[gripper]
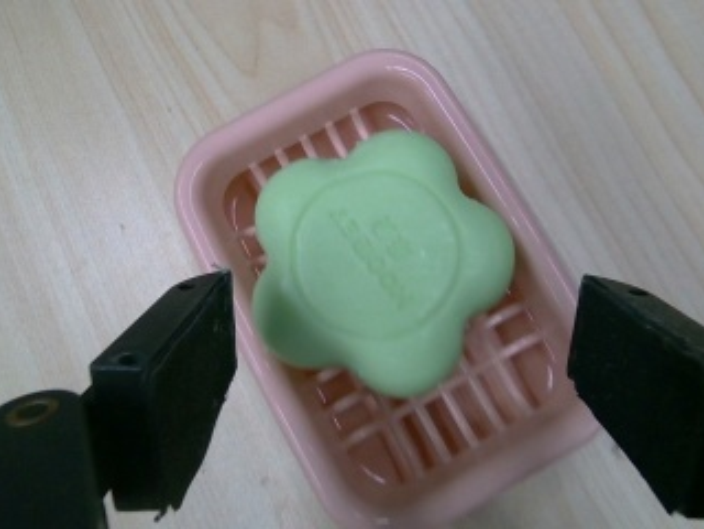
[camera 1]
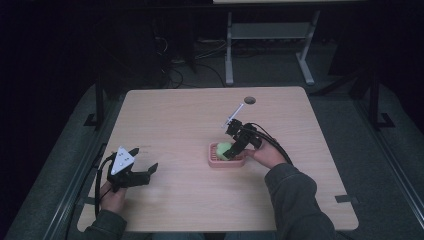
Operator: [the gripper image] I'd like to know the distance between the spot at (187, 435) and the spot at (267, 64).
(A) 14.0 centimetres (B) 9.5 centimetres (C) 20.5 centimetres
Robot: A
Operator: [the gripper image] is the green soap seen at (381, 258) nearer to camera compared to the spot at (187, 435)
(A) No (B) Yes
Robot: A
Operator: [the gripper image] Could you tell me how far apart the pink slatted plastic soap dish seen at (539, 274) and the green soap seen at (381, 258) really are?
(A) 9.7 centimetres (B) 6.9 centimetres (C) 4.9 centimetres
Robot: C
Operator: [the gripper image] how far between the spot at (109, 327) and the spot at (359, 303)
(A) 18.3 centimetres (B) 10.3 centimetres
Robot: B
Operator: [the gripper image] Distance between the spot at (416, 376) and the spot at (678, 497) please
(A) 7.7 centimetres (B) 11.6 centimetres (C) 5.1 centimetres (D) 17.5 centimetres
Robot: C
